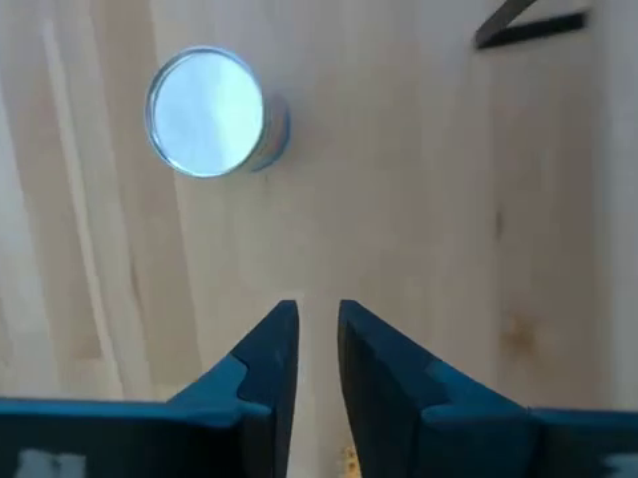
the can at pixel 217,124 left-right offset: left 0.042 m
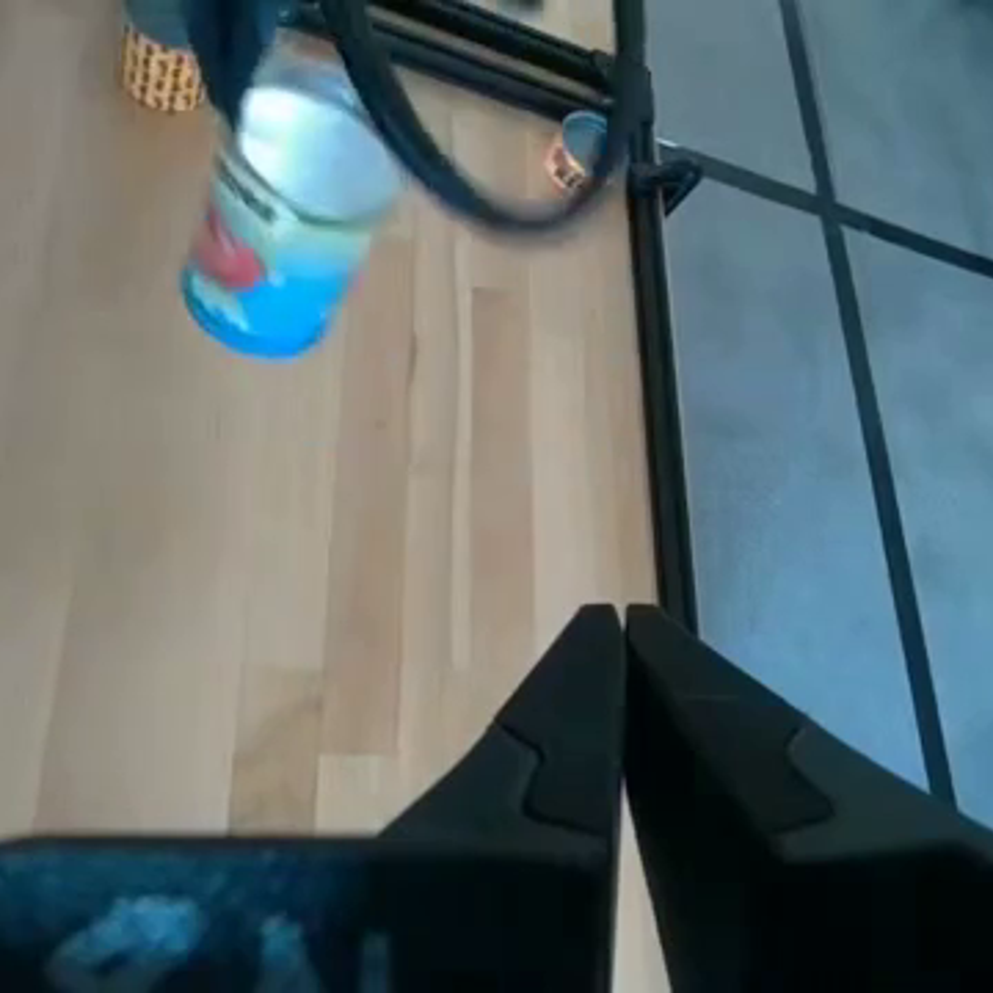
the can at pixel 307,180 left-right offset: left 0.087 m
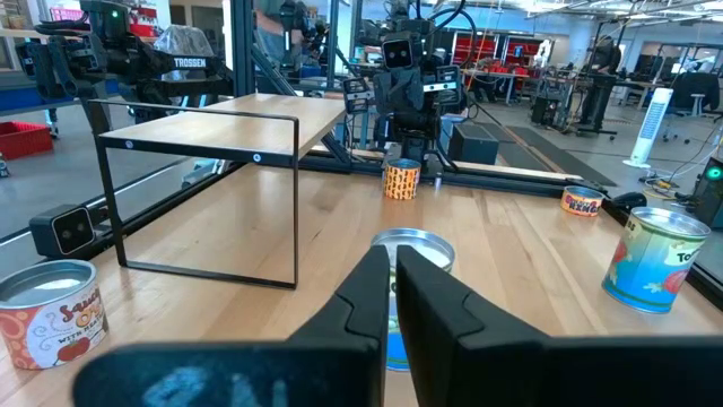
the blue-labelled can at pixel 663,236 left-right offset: right 0.295 m
